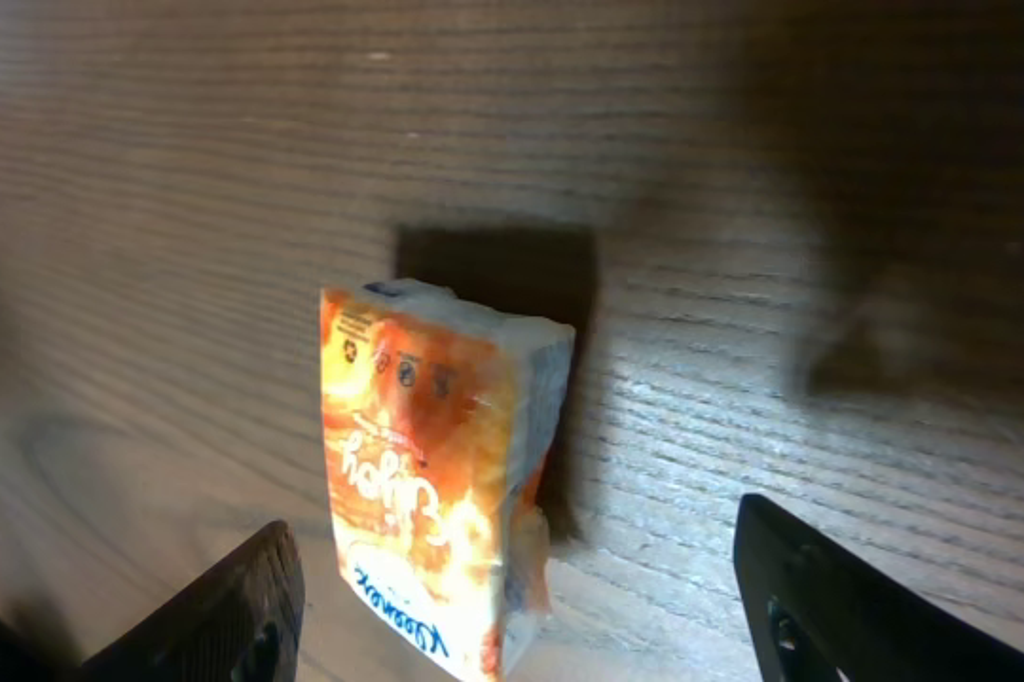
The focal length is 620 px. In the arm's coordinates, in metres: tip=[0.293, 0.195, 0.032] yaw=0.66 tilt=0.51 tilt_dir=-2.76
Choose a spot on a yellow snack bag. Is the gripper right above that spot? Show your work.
Yellow snack bag: at (444, 370)
Where the gripper would land: (600, 448)
Gap right in the picture ≈ -0.016 m
Gap up in the picture ≈ 0.026 m
Picture right, in the arm's axes = (cos(yaw), sin(yaw)) = (cos(0.66), sin(0.66)) = (0.790, 0.613)
Picture up, in the arm's axes = (-sin(yaw), cos(yaw)) = (-0.613, 0.790)
Move = gap right × picture right + gap up × picture up = -0.016 × (0.790, 0.613) + 0.026 × (-0.613, 0.790) = (-0.029, 0.011) m
Target = tip + move = (0.293, 0.195) + (-0.029, 0.011) = (0.264, 0.206) m
Distance to move = √((-0.029)² + 0.011²) = 0.031 m
Lined up (within 0.02 m)? 0.031 ≥ 0.02, so no
